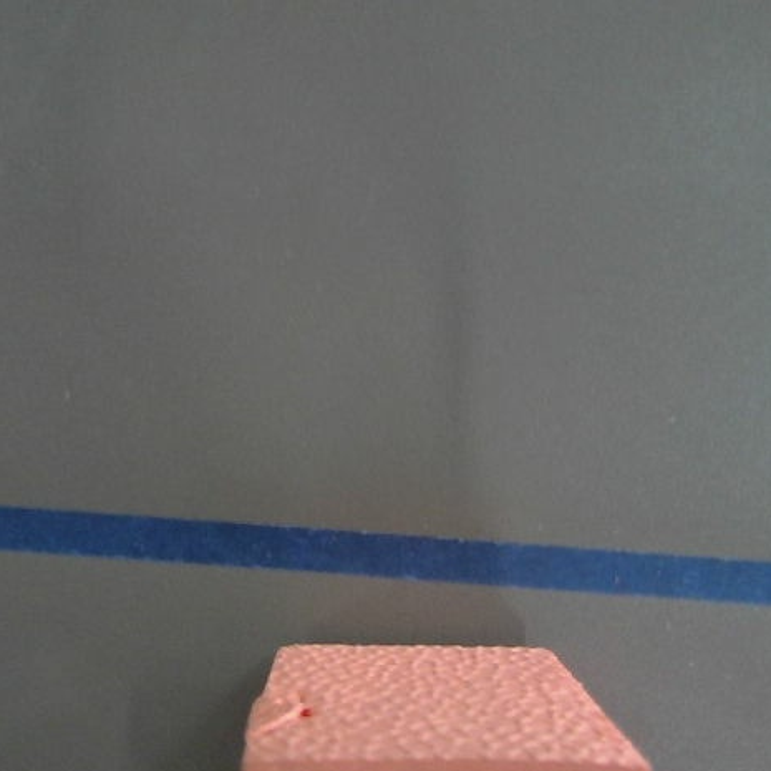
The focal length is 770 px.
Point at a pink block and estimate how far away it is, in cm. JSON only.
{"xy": [350, 720], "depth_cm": 12.7}
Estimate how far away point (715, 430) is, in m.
0.179
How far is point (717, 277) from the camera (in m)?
0.181
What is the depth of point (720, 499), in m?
0.178
